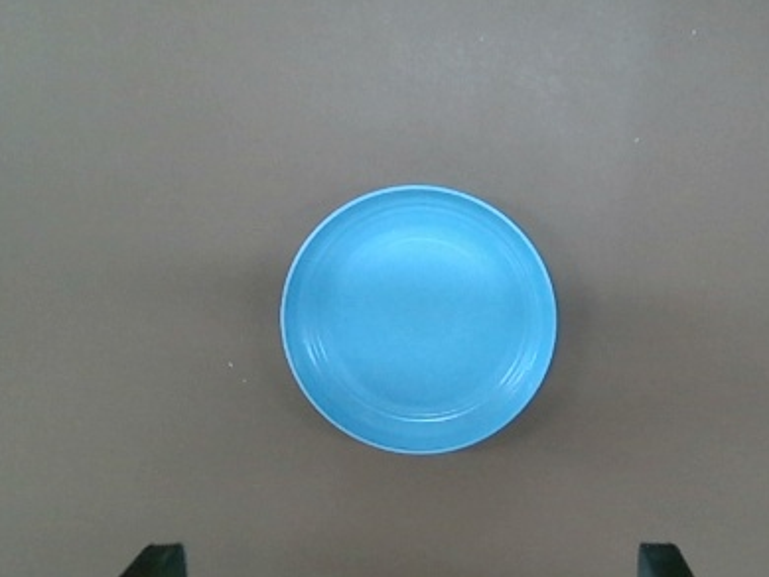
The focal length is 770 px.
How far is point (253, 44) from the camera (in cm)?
54.4
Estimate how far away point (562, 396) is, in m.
0.58
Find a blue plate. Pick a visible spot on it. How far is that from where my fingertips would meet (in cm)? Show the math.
Where the fingertips would meet: pixel (415, 560), depth ≈ 16.4 cm
Blue plate: pixel (420, 318), depth ≈ 56.7 cm
Forward = object depth - fingertip depth = 56.7 - 16.4 = 40.3 cm
Right of the fingertips ≈ -2.1 cm
Down from the fingertips ≈ -2.8 cm
Straight-line distance = sqrt(forward^2 + right^2 + down^2) = sqrt(40.3^2 + (-2.1)^2 + (-2.8)^2) = 40.5 cm
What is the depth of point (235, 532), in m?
0.60
